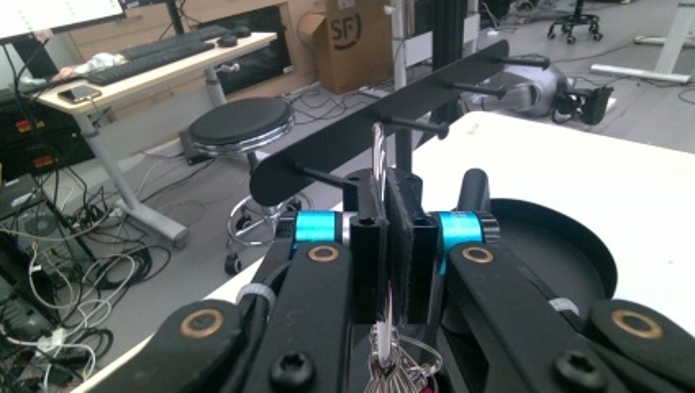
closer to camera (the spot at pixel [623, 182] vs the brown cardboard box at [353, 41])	The spot at pixel [623, 182]
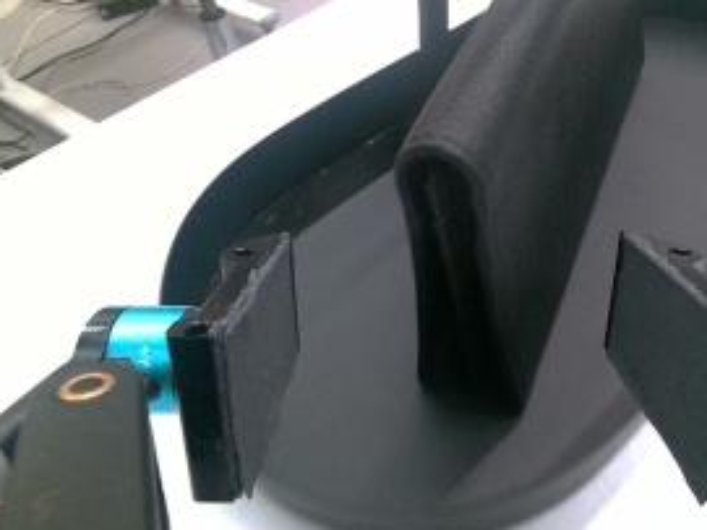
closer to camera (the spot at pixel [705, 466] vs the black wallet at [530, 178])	The spot at pixel [705, 466]
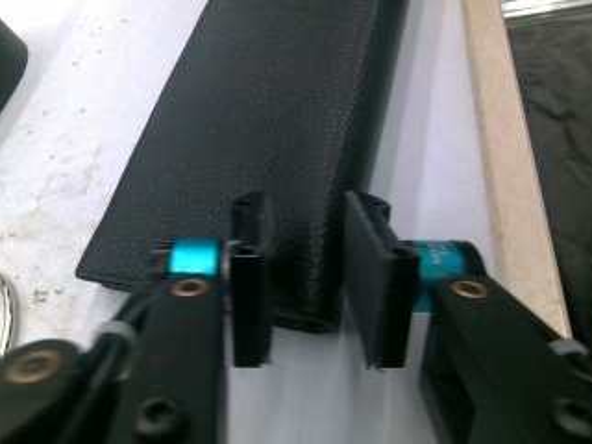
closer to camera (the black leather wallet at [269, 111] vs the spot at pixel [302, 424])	The spot at pixel [302, 424]
